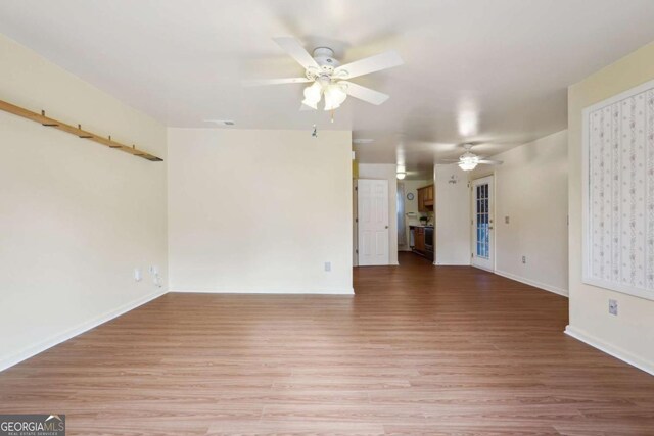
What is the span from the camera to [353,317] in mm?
3109

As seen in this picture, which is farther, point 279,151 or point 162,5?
point 279,151

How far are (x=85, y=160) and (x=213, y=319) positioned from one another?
78.0 inches

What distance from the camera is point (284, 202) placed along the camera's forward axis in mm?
4047

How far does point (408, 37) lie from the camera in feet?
6.16

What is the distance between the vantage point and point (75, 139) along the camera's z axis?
8.32ft

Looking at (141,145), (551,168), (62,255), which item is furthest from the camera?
(551,168)

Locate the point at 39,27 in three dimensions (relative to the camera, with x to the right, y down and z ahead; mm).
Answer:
(-1893, -1257, 1838)

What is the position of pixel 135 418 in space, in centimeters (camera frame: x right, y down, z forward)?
(-106, 111, 154)

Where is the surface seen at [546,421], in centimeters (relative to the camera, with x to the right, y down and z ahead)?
(119, 110, 151)

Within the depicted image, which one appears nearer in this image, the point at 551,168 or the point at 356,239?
the point at 551,168

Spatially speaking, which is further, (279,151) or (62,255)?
(279,151)

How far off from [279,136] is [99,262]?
8.49 ft

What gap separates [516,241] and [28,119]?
632 cm

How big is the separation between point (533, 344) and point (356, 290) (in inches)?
89.4

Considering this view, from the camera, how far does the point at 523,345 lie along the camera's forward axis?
2398mm

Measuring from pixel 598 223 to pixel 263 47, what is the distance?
309 centimetres

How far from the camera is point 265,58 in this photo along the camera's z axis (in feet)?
7.08

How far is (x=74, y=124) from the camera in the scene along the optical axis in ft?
8.28

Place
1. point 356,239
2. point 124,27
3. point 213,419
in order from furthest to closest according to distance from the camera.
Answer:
point 356,239 > point 124,27 > point 213,419

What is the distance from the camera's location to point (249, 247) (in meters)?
4.04

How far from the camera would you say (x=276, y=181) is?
4043mm

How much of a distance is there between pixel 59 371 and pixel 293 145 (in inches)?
129
